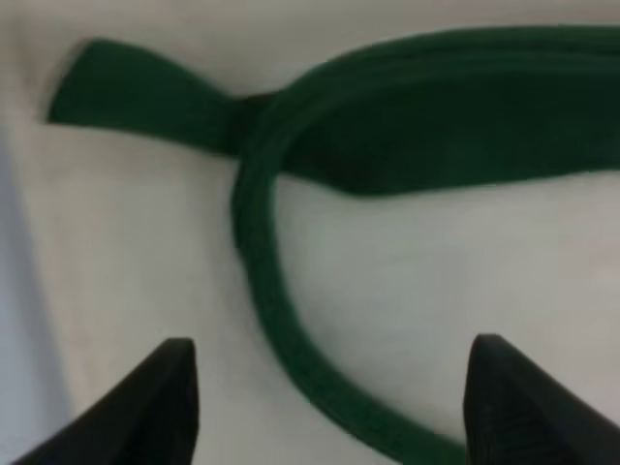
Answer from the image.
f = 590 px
Q1. camera to pixel (441, 202) distance pls
Answer in cm.
A1. 21.1

Q2. What's the depth to pixel (554, 248)? Answer in cm.
A2. 21.6

Q3. For this image, determine the depth of pixel (238, 373). Answer in cm.
A3. 22.6

Q4. How much is the distance from pixel (424, 296) to pixel (441, 202)? Answer in cm.
A4. 3.6

Q5. What's the depth of pixel (210, 329) in this frame? Answer in cm.
A5. 22.3

